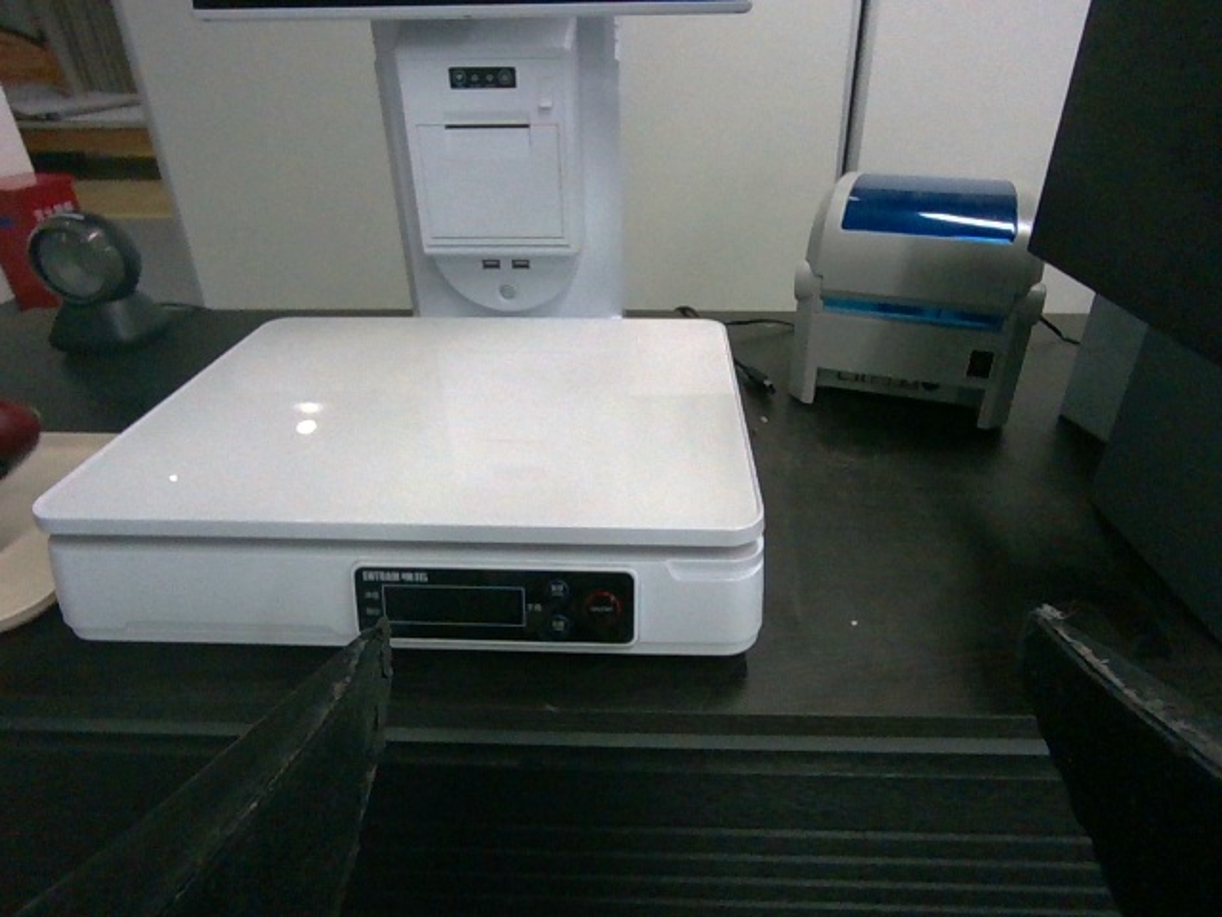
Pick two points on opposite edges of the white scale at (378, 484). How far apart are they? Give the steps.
Actual span: about 35.1 cm
Opposite edges: (62, 482), (757, 487)
Span in the image = sqrt((757 - 62)^2 + (487 - 482)^2) = 695 px
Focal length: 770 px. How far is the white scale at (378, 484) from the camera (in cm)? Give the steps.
Depth = focal length * actual span / span in the image = 770 * 35.1 / 695 = 38.9 cm
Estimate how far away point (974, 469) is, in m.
0.574
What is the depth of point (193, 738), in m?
0.388
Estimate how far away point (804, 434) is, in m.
0.620
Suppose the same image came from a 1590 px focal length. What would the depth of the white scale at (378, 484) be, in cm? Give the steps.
Depth = focal length * actual span / span in the image = 1590 * 35.1 / 695 = 80.3 cm
